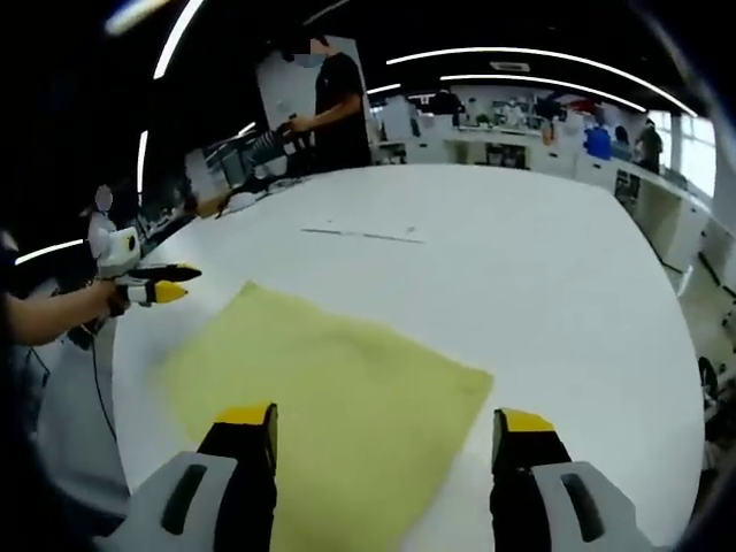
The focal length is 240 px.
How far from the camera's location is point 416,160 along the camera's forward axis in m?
2.06

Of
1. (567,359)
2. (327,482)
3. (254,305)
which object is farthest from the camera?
(254,305)

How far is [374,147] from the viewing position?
2242mm

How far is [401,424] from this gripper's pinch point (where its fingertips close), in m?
0.05

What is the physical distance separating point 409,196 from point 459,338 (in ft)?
1.45

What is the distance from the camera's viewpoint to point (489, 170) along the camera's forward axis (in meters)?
0.68

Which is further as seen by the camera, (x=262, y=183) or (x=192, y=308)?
(x=262, y=183)

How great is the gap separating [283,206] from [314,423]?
758 millimetres

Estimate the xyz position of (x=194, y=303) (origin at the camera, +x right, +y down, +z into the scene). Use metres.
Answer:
(-0.362, 0.011, 0.377)

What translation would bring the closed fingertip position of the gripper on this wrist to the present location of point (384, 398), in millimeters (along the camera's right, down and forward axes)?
(-8, 25, 54)

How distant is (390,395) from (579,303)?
0.23 meters

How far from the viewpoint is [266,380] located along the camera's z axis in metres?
0.21

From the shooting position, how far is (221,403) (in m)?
0.20

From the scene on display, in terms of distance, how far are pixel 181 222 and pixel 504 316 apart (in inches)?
193.11

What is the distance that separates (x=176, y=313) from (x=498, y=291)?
558mm

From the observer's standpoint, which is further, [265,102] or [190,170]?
[190,170]

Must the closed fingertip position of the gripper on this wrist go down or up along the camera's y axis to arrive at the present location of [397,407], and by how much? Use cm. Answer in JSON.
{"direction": "down", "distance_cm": 2.9}

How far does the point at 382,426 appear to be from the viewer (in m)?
0.16

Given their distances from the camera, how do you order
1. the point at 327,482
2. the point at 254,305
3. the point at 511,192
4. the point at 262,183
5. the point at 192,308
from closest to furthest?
the point at 327,482 → the point at 254,305 → the point at 192,308 → the point at 511,192 → the point at 262,183

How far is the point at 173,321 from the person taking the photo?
1.134ft

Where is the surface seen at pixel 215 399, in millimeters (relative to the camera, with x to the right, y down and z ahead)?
(-178, 110, 203)

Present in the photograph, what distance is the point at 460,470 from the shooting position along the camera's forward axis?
12.9cm

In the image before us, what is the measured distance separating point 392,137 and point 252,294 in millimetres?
2357

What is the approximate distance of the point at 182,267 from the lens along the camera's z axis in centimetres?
29.1

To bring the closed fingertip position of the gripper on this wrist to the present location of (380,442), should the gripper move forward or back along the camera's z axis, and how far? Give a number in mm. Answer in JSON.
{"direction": "forward", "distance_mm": 26}

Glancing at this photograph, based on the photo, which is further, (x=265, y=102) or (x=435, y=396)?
(x=265, y=102)

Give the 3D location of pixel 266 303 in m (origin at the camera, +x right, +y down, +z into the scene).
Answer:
(-0.159, 0.008, 0.315)
